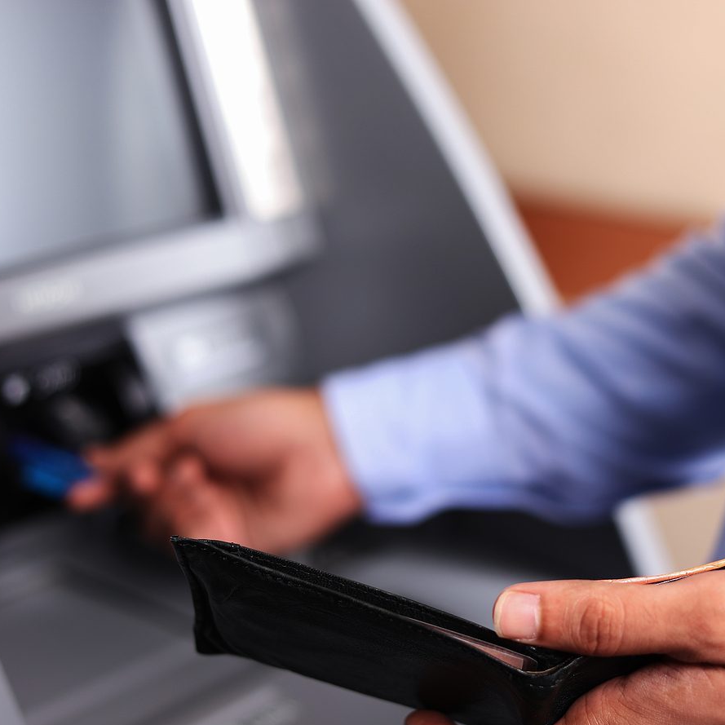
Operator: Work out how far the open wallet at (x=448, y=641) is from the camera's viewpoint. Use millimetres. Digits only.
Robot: 396
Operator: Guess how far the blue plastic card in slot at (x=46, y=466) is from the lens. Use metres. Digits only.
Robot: 0.669
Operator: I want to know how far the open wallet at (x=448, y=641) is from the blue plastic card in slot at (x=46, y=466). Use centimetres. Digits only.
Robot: 34.7
